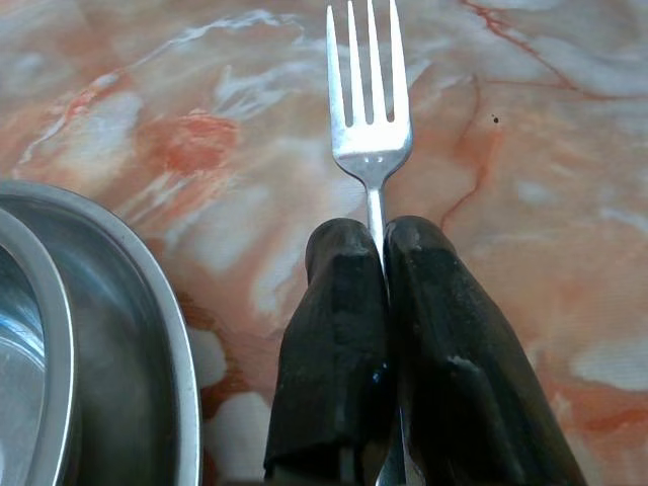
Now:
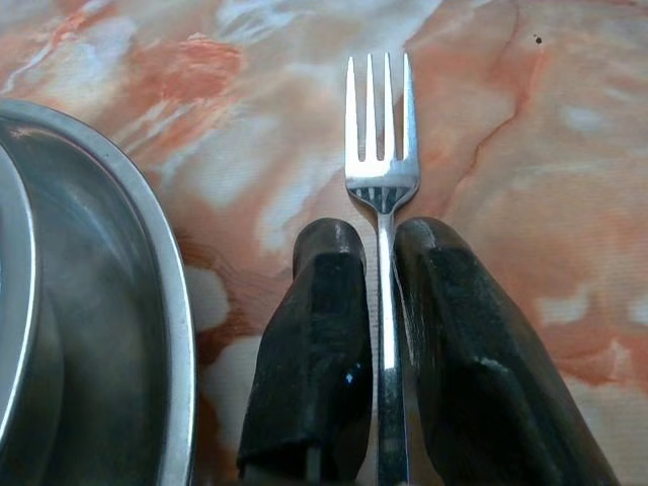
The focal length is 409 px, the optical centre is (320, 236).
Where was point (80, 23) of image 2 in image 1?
[92, 97]
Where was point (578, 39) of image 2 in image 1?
[529, 120]
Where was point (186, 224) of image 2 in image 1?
[188, 288]
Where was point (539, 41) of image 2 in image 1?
[496, 120]
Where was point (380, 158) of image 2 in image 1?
moved
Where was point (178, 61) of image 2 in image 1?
[180, 134]
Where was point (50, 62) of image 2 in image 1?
[64, 134]
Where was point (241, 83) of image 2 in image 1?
[237, 156]
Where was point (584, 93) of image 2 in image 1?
[534, 168]
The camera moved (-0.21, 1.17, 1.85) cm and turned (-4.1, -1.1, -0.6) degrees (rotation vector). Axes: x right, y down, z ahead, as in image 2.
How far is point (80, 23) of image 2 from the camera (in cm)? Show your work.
Same point in image 1: (92, 97)
Lens distortion: small
Corrected for the turn = (92, 97) rotated by (4.1, 1.1, 0.6) degrees = (98, 63)
Shift in y = 63 - 23 = 40 px
Pixels from centre = 63 - 236 = -173 px
Depth = (focal length * move down - pixels from centre * move ahead) / shift = (409 * 1.17 - (-173) * 1.85) / 40 = (478.53 - (-320.05)) / 40 = 798.58 / 40 = 20.0 cm
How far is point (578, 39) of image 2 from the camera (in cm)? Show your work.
Same point in image 1: (529, 120)
Lens distortion: small
Corrected for the turn = (529, 120) rotated by (4.1, 1.1, 0.6) degrees = (545, 89)
Shift in y = 89 - 39 = 50 px
Pixels from centre = 89 - 236 = -147 px
Depth = (focal length * move down - pixels from centre * move ahead) / shift = (409 * 1.17 - (-147) * 1.85) / 50 = (478.53 - (-271.95)) / 50 = 750.48 / 50 = 15.0 cm
